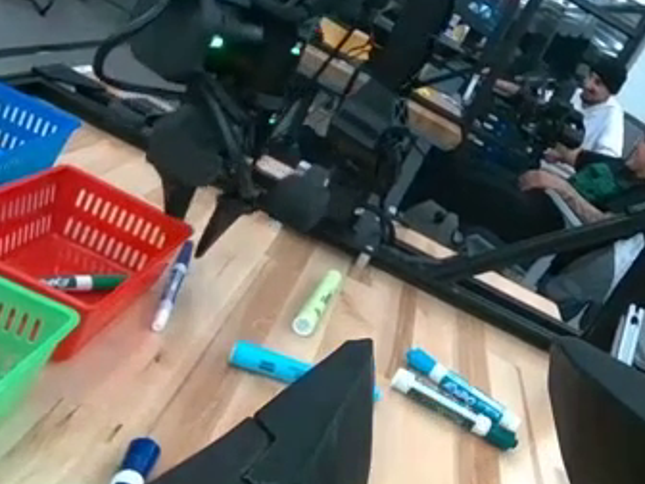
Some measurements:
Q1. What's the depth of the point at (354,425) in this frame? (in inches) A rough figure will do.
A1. 3 inches

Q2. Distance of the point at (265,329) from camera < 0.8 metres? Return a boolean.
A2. true

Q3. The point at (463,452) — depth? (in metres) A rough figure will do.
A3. 0.50 metres

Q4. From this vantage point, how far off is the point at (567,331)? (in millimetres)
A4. 765 millimetres

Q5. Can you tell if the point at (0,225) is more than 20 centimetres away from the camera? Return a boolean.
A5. true

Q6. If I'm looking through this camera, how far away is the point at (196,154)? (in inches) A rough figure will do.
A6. 18 inches

